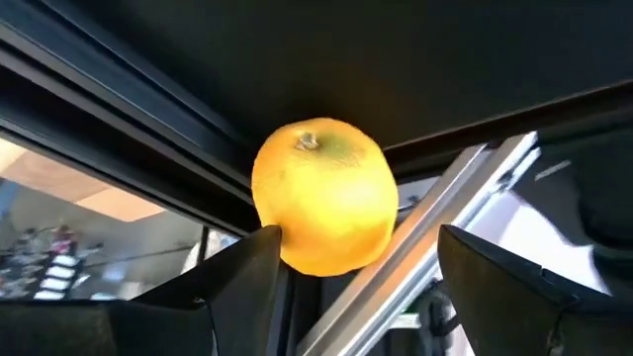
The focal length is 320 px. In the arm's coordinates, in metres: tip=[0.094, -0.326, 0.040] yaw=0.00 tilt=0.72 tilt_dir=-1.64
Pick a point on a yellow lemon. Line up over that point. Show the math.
Yellow lemon: pixel (324, 196)
Going straight down, the gripper lands at: (349, 237)
Gap right in the picture ≈ -0.009 m
Gap up in the picture ≈ 0.009 m
Picture right, in the arm's axes = (cos(yaw), sin(yaw)) = (cos(0.00), sin(0.00)) = (1.000, 0.000)
Picture up, in the arm's axes = (-sin(yaw), cos(yaw)) = (0.000, 1.000)
Move = gap right * picture right + gap up * picture up = -0.009 * (1.000, 0.000) + 0.009 * (0.000, 1.000) = (-0.009, 0.009) m
New position = tip + move = (0.094, -0.326) + (-0.009, 0.009) = (0.085, -0.317) m
Distance to move = sqrt((-0.009)^2 + 0.009^2) = 0.013 m
Lined up to begin with (within 0.02 m)? 0.013 < 0.02, so yes
